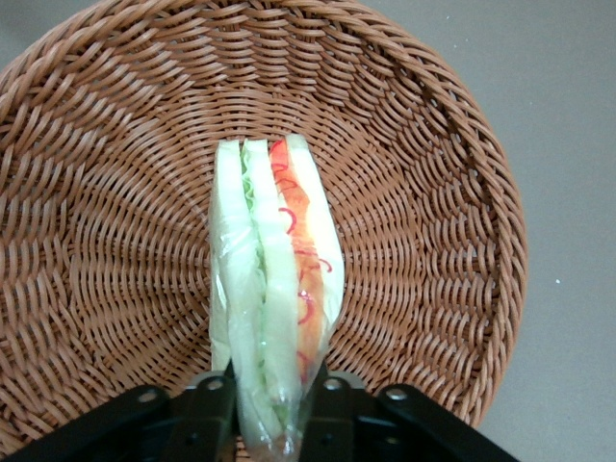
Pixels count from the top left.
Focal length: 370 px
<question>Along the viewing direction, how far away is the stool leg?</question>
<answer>no stool leg visible</answer>
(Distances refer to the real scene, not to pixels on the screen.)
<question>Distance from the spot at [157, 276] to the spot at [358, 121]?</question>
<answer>15.4 cm</answer>
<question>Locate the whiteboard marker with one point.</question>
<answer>not visible</answer>
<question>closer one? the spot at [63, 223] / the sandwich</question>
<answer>the sandwich</answer>
